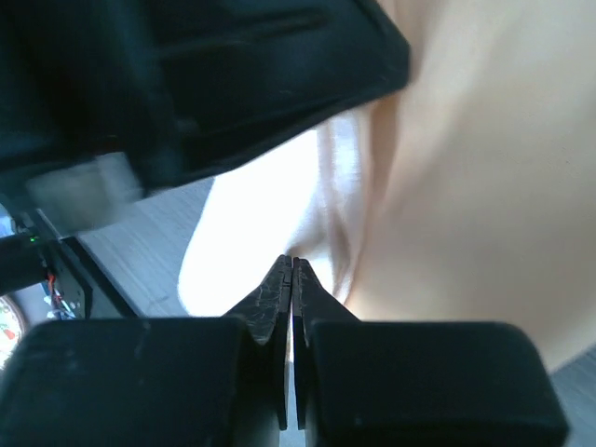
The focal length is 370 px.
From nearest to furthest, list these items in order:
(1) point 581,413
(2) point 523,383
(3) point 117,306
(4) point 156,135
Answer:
(2) point 523,383 → (4) point 156,135 → (1) point 581,413 → (3) point 117,306

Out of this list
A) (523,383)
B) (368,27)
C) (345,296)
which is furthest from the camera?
(345,296)

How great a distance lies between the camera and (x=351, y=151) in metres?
0.139

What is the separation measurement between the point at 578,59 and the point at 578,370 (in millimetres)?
93

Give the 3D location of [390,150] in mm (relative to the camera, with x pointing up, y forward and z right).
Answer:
(26, 133, 33)

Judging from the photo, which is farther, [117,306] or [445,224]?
[117,306]

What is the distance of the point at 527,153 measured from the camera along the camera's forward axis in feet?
0.348

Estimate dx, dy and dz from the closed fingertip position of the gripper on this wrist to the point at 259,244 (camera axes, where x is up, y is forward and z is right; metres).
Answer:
(0.007, 0.036, -0.017)

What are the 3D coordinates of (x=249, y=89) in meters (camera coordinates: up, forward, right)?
(0.030, 0.082, -0.011)

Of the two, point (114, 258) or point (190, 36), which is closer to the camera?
point (190, 36)

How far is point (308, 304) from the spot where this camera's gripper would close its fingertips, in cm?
5.7

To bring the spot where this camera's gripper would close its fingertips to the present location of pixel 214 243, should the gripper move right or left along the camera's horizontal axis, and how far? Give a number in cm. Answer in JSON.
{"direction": "left", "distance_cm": 4.6}

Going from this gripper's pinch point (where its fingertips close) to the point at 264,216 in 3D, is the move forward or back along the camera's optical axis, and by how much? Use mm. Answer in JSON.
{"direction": "forward", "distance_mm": 29}

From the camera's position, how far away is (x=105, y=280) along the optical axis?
379 millimetres

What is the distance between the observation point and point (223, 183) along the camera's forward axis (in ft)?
0.628

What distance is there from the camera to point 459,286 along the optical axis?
0.131 m

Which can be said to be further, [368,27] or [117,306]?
[117,306]

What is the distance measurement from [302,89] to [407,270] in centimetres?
8.4

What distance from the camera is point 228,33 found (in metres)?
0.074

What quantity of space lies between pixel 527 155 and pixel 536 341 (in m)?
0.062

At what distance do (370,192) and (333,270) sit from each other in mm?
39

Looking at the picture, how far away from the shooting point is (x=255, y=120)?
86mm

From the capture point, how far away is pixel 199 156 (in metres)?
0.075

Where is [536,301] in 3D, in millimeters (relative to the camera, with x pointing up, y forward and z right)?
(-25, 116, 76)

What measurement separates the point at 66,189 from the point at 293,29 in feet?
0.197

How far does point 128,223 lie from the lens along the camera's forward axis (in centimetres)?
28.7

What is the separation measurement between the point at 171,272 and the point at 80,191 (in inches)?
8.92
